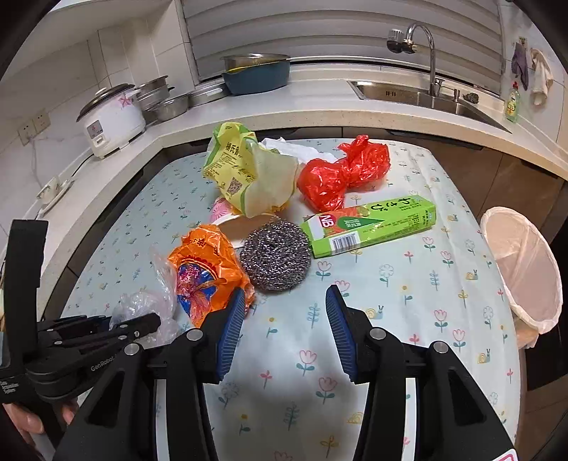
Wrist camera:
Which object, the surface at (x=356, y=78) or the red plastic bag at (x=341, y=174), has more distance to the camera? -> the surface at (x=356, y=78)
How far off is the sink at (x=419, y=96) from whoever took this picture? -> 66.9cm
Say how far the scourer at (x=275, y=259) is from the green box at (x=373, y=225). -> 11.4cm
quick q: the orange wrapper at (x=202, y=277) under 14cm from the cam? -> no
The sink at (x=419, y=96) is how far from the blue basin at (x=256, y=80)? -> 68.4cm
